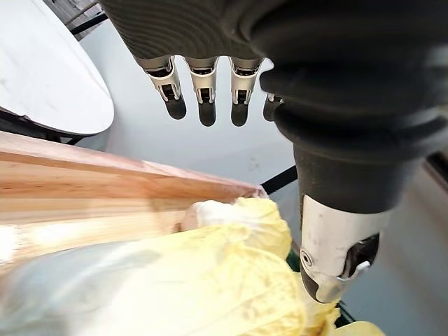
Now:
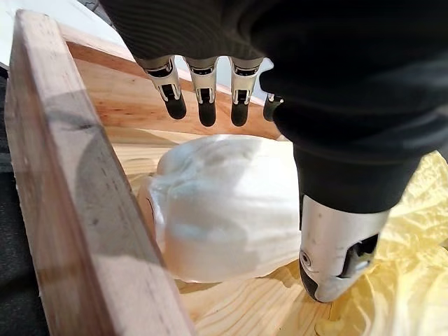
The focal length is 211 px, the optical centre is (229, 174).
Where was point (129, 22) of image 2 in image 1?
on the gripper
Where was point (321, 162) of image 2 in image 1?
on the gripper
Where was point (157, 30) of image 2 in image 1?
on the gripper
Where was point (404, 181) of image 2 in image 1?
on the gripper
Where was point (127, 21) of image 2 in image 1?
on the gripper
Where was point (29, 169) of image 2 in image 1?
out of view
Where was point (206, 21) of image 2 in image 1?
on the gripper
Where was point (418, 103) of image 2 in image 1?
on the gripper
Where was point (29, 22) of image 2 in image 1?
out of view
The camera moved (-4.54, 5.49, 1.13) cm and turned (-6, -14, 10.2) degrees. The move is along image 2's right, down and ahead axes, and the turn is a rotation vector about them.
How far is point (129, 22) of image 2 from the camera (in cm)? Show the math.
In image 1: it moves with the camera, so can't triangulate
Depth by eye ≈ 7.0 cm
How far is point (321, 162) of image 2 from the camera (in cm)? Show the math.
In image 1: it moves with the camera, so can't triangulate
Depth by eye ≈ 6.1 cm
